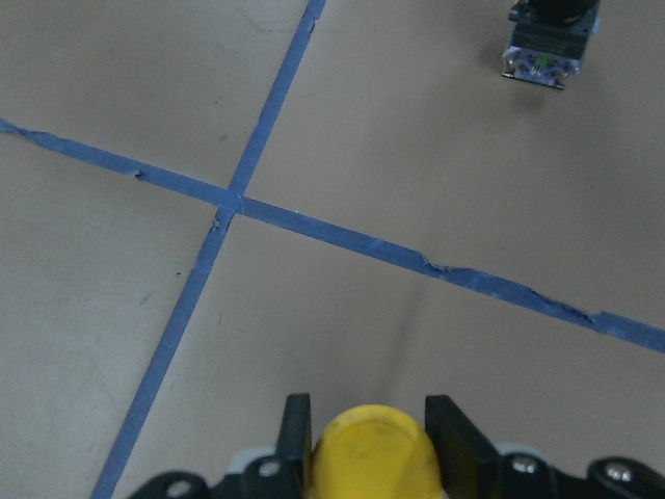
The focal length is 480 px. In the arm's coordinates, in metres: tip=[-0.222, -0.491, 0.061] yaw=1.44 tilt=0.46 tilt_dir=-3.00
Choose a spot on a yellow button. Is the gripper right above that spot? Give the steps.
Yellow button: pixel (372, 454)
Where the gripper would land: (370, 423)
Gap right in the picture ≈ 0.002 m
Gap up in the picture ≈ -0.008 m
Picture right, in the arm's axes = (cos(yaw), sin(yaw)) = (cos(1.44), sin(1.44)) = (0.130, 0.991)
Picture up, in the arm's axes = (-sin(yaw), cos(yaw)) = (-0.991, 0.130)
Move = gap right × picture right + gap up × picture up = 0.002 × (0.130, 0.991) + (-0.008) × (-0.991, 0.130) = (0.008, 0.001) m
New position = tip + move = (-0.222, -0.491) + (0.008, 0.001) = (-0.214, -0.490) m
Distance to move = √(0.008² + 0.001²) = 0.008 m
Lined up (within 0.02 m)? 0.008 < 0.02, so yes
